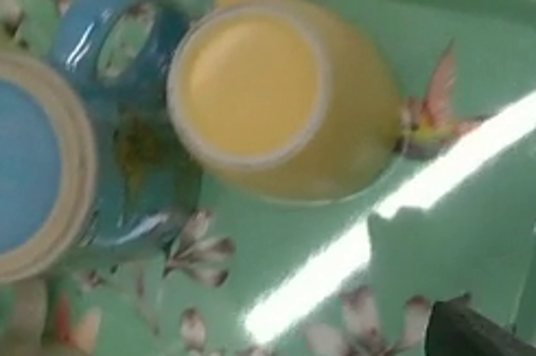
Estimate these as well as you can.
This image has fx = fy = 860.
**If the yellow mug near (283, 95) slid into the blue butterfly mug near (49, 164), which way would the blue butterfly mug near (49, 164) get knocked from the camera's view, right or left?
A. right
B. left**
B

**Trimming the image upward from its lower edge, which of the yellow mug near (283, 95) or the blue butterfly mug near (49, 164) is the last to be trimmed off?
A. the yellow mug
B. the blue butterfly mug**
A

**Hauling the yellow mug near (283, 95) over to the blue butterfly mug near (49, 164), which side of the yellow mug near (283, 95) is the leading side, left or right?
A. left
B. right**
A

